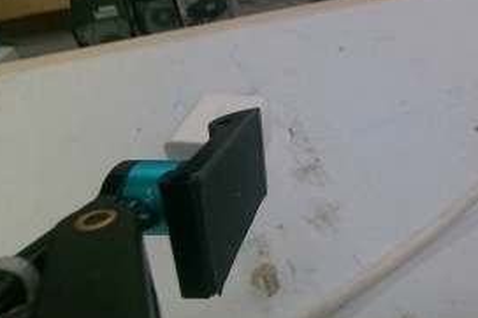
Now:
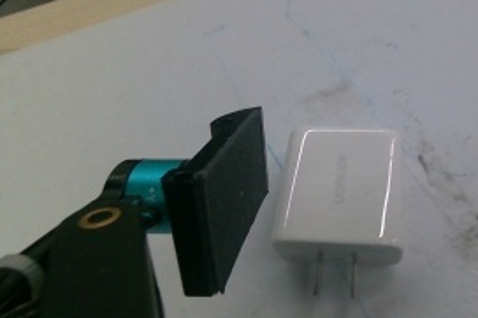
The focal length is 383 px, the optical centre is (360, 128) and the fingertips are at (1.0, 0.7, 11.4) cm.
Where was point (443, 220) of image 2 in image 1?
[292, 160]
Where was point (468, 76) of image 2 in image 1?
[342, 90]
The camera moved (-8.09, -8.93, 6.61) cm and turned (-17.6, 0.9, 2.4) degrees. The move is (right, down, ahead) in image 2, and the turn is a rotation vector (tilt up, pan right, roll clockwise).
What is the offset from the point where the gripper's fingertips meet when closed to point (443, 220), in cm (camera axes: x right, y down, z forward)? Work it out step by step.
Same point in image 1: (292, 160)
Lens distortion: small
Corrected for the turn = (292, 160) rotated by (17.6, -0.9, -2.4) degrees = (283, 44)
Shift in y = 44 - 220 = -176 px
Pixels from centre = 44 - 128 = -84 px
Depth = (focal length × move down - pixels from centre × move ahead) / shift = (383 × (-8.93) - (-84) × 6.61) / (-176) = (-3420.19 - (-555.24)) / (-176) = -2864.95 / (-176) = 16.3 cm
Right of the camera = (x - centre x) × depth / focal length = (443 - 360) × 16.3 / 383 = 3.5 cm
Down from the camera = (y - centre y) × depth / focal length = (220 - 128) × 16.3 / 383 = 3.9 cm
From the fingertips = (right, down, depth) - fingertips = (3.5, 3.9, 16.3) - (1.0, 0.7, 11.4) = (2.5, 3.2, 4.9) cm
Between the fingers? no
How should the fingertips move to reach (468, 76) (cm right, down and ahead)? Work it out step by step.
Same point in image 1: (342, 90)
Lens distortion: small
Corrected for the turn = (342, 90) rotated by (17.6, -0.9, -2.4) degrees = (330, -36)
Shift in x = 330 - 468 = -138 px
Pixels from centre = 330 - 360 = -30 px
Depth = (focal length × move right - pixels from centre × move ahead) / shift = (383 × (-8.09) - (-30) × 6.61) / (-138) = (-3098.47 - (-198.3)) / (-138) = -2900.17 / (-138) = 21.0 cm
Right of the camera = (x - centre x) × depth / focal length = (468 - 360) × 21.0 / 383 = 5.9 cm
Down from the camera = (y - centre y) × depth / focal length = (76 - 128) × 21.0 / 383 = -2.9 cm
From the fingertips = (right, down, depth) - fingertips = (5.9, -2.9, 21.0) - (1.0, 0.7, 11.4) = (4.9, -3.6, 9.6) cm
Between the fingers? no
